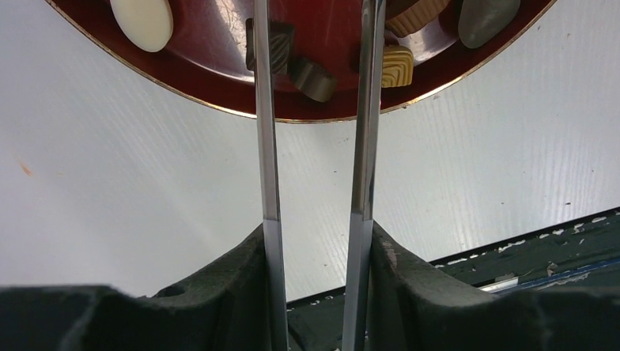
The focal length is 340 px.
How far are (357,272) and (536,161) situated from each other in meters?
0.211

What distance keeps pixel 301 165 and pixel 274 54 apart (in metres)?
0.085

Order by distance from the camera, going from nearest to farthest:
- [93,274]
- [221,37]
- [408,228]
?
[221,37]
[408,228]
[93,274]

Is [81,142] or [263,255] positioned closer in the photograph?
[263,255]

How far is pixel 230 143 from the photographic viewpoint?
23.7 cm

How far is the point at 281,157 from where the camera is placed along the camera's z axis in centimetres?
24.3

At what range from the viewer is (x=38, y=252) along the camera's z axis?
0.286m

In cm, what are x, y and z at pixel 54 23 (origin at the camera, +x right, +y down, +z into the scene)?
(-14.1, -8.5, 19.5)

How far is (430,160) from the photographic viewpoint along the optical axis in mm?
247

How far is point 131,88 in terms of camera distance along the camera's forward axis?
21.6cm

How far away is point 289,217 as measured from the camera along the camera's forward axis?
0.893 feet

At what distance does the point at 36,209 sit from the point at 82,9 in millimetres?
168

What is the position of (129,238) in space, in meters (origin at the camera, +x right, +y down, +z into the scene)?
(-0.146, 0.051, 0.280)

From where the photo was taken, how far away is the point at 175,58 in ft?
0.651

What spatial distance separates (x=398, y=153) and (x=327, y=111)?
71 mm

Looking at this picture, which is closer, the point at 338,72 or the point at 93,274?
the point at 338,72

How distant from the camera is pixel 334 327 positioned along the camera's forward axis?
1.126 feet

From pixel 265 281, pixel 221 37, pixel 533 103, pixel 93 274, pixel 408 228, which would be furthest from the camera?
pixel 93 274

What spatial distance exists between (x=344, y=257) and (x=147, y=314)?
26.6 centimetres

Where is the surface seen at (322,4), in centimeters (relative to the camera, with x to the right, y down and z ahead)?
(0.7, -9.5, 18.9)

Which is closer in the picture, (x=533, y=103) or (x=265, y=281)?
(x=265, y=281)

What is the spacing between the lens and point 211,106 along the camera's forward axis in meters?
0.193

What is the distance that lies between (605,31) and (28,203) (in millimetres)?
409
